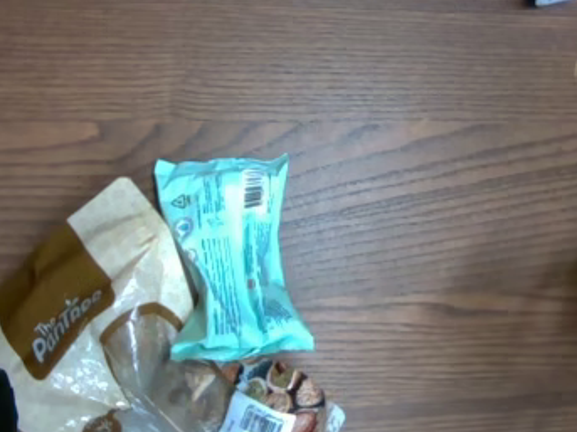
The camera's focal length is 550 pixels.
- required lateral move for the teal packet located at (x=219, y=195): left
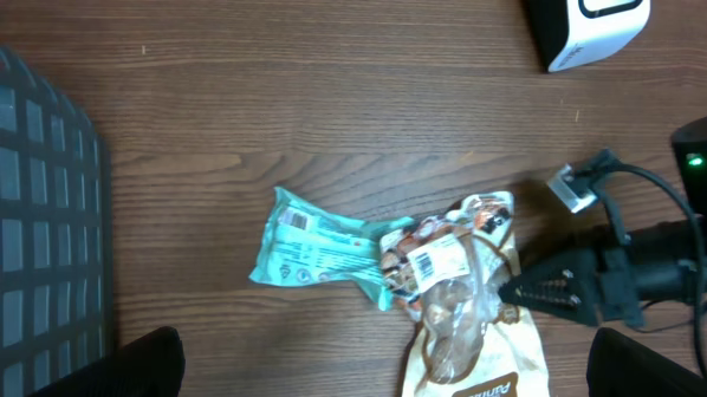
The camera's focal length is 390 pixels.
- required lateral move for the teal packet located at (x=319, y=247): left
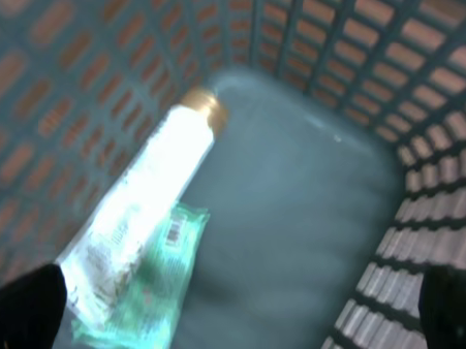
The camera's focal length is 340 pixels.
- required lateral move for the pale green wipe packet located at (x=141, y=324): left
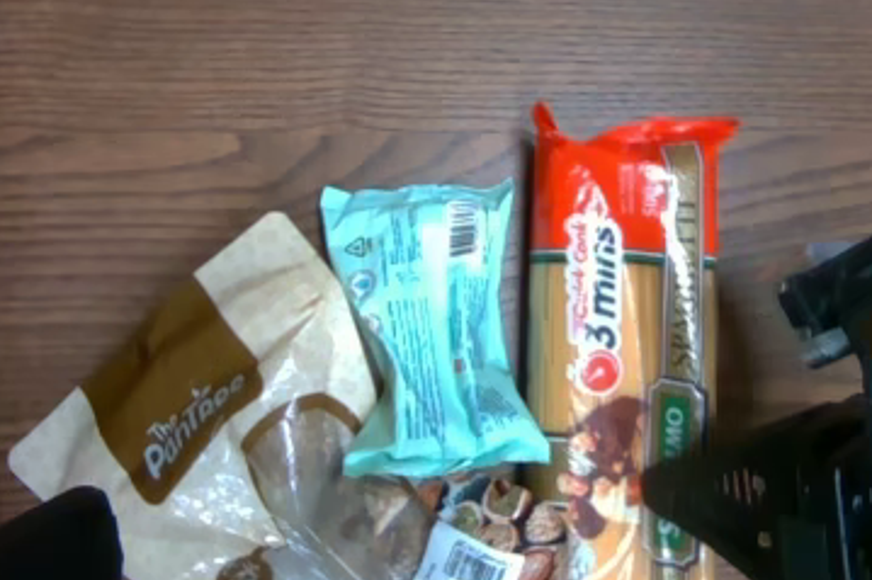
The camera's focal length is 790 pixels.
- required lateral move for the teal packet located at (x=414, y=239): left
